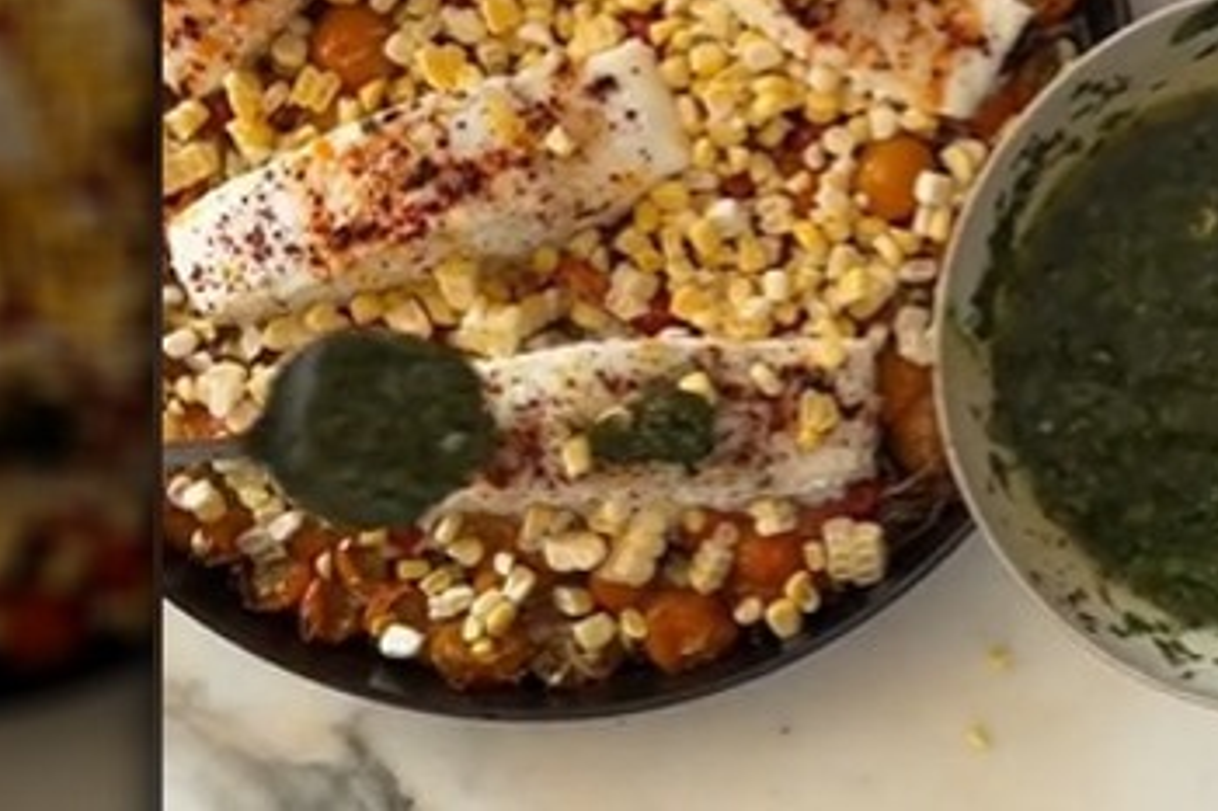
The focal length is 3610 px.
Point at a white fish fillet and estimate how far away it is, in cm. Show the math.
Location: (436, 186)
Endpoints: (179, 269), (673, 109)
Apparent size = sqrt((673 - 179)^2 + (269 - 109)^2) = 519 px
True size: about 12.8 cm
Distance = focal length * true size / apparent size = 3610 * 12.8 / 519 = 89.0 cm
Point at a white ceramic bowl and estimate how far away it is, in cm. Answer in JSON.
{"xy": [1007, 495], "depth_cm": 84.8}
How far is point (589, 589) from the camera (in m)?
0.898
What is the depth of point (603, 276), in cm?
90.4
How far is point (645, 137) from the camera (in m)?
0.890
